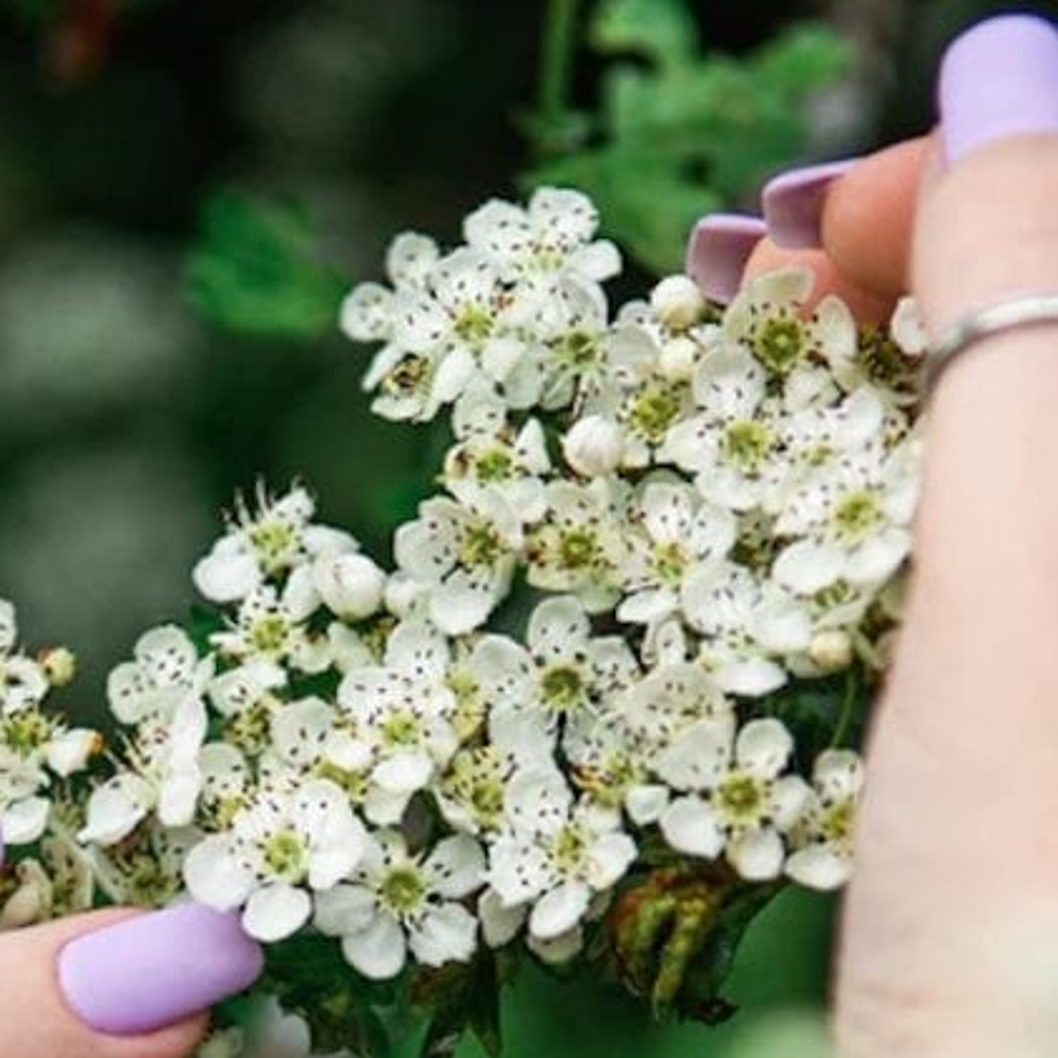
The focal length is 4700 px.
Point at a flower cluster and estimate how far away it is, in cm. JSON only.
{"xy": [534, 619], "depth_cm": 34.4}
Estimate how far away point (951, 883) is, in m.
0.314
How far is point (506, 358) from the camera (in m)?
0.355
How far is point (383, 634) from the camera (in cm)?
35.1
